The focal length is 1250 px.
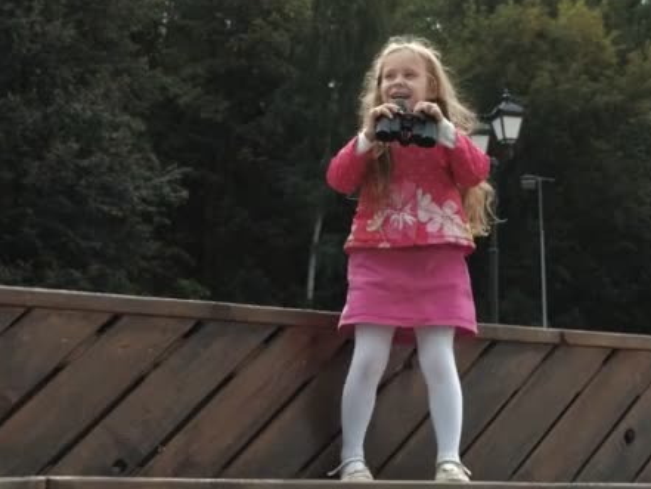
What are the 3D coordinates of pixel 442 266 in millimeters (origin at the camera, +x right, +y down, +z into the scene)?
(382, 73, 4104)

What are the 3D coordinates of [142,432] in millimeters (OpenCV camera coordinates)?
(-529, 542, 3630)

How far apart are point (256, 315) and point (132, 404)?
0.49 m

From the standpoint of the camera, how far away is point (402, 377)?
4289mm

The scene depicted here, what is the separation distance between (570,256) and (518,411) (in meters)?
35.0

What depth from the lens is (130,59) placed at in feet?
97.0

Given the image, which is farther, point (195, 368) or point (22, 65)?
point (22, 65)

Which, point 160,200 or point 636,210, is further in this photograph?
point 636,210

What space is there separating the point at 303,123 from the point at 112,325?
32.1m

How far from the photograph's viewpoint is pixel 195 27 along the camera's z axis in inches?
1469

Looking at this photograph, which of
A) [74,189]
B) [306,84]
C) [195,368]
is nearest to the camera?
[195,368]

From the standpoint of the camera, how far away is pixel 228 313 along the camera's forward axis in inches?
150

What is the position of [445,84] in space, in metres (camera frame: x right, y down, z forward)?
(0.42, -0.56, 4.44)

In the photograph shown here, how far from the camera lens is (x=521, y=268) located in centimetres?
3820

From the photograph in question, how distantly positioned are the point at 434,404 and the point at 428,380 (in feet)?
0.27

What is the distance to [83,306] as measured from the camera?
3.54 m

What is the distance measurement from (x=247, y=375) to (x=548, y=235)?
35684 mm

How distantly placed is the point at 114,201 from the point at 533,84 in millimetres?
16241

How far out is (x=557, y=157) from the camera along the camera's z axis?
38537 mm

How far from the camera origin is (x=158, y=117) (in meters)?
35.9

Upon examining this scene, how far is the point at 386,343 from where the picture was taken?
404cm

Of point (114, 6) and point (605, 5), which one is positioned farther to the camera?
point (605, 5)

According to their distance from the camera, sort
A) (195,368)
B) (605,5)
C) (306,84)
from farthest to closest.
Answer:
(605,5) → (306,84) → (195,368)
